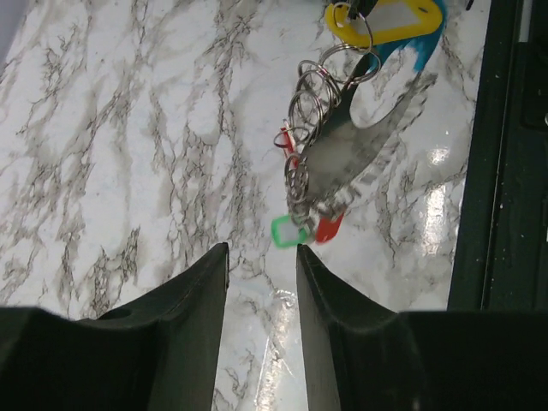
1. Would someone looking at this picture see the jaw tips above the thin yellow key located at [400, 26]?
No.
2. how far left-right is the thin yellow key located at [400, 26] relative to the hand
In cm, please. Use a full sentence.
To line the gripper up with the thin yellow key located at [400, 26], it needs to move 5.1 cm to the right.
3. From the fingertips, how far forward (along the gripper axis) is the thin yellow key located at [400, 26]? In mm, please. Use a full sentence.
In the gripper's forward direction, the gap from the tips to the thin yellow key located at [400, 26] measures 47 mm.
